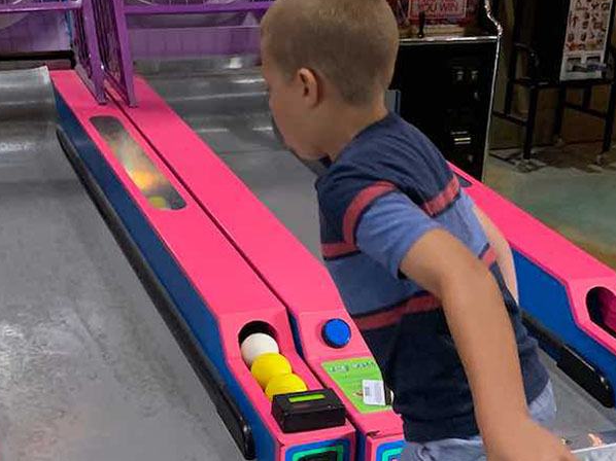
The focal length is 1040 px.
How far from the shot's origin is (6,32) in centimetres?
379

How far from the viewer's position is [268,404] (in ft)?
6.66

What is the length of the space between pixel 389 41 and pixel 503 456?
0.52 m

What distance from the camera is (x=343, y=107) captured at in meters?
1.31

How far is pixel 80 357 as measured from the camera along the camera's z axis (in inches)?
94.9

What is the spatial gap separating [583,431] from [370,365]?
53 cm

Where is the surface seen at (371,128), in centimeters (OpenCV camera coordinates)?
(8, -13, 131)

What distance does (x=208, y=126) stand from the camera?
3.86 m

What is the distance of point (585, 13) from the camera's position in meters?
5.54

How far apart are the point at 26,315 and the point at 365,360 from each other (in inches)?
35.1

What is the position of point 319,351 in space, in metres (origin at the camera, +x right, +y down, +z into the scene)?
(0.03, 0.26, 2.23)

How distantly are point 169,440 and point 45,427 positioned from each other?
0.85 ft

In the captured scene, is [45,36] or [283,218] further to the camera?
[45,36]

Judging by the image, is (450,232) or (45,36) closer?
(450,232)

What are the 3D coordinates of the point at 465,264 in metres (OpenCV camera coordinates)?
(0.17, 0.04, 1.13)

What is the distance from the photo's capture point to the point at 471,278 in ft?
3.70

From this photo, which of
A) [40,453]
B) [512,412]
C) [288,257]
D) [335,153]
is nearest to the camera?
[512,412]

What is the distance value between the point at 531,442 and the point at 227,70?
10.4 ft

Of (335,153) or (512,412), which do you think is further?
(335,153)

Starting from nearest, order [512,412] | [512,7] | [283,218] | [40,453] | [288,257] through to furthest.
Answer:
[512,412] < [40,453] < [288,257] < [283,218] < [512,7]

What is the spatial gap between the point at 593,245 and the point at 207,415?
285 cm

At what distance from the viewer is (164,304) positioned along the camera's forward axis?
8.55 feet

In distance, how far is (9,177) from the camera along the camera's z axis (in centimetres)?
333
